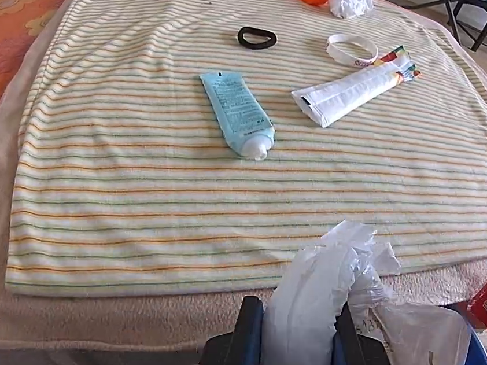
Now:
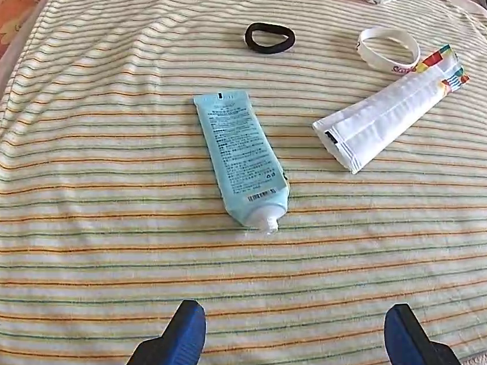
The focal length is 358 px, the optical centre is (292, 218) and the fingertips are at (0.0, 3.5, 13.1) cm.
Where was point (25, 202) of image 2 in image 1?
[64, 135]
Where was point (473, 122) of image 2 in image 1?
[425, 105]
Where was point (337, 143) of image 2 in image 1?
[310, 105]
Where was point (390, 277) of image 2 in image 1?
[355, 199]
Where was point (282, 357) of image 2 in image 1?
[271, 246]
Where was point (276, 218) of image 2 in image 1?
[265, 148]
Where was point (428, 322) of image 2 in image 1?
[390, 234]
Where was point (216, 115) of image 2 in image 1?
[217, 85]
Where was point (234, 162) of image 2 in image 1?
[232, 113]
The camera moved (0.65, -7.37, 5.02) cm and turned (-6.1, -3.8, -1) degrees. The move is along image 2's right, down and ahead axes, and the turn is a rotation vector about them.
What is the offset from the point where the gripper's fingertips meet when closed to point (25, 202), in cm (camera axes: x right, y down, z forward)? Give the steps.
In image 1: (64, 135)
Lens distortion: too large to triangulate
Depth ≈ 16.1 cm
Right of the camera ≈ -15.1 cm
Down from the camera ≈ -0.9 cm
From the fingertips = (right, down, depth) - fingertips = (-15.1, -0.9, 16.1) - (0.0, 3.5, 13.1) = (-15.1, -4.4, 3.0) cm
Would closing now pinch that exact spot? no
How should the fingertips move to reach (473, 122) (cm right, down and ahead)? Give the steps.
In image 1: (425, 105)
Lens distortion: large, but it mostly cancels out here
Without the rotation = (425, 105) rotated by (6.1, 3.8, 1) degrees = (461, 60)
Disparity in y = 60 - 122 = -62 px
Pixels from centre = 60 - 218 = -158 px
Depth = (focal length * move down - pixels from centre * move ahead) / disparity = (358 * (-7.37) - (-158) * 5.02) / (-62) = (-2638.46 - (-793.16)) / (-62) = -1845.3 / (-62) = 29.8 cm
Right of the camera ≈ 17.2 cm
Down from the camera ≈ -9.0 cm
From the fingertips = (right, down, depth) - fingertips = (17.2, -9.0, 29.8) - (0.0, 3.5, 13.1) = (17.2, -12.5, 16.7) cm
Would closing now pinch that exact spot? no
